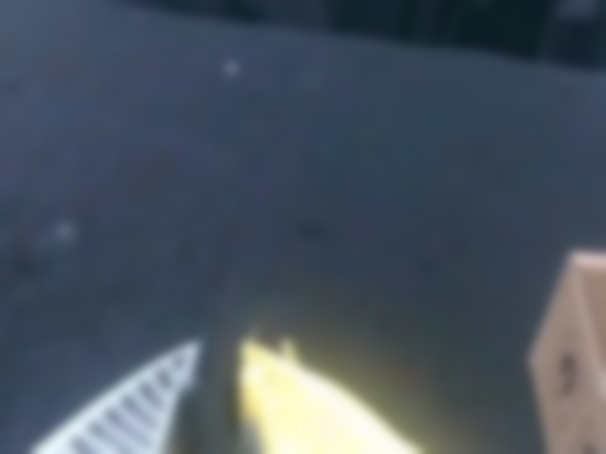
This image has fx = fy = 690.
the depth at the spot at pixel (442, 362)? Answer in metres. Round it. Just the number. 0.24
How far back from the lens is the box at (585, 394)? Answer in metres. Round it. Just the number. 0.19
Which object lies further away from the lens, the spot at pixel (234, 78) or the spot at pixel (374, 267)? spot at pixel (234, 78)
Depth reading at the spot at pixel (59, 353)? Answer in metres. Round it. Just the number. 0.23
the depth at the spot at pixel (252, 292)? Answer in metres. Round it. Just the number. 0.26
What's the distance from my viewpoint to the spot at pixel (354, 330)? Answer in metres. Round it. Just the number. 0.25
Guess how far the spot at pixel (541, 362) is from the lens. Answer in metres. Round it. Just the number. 0.23
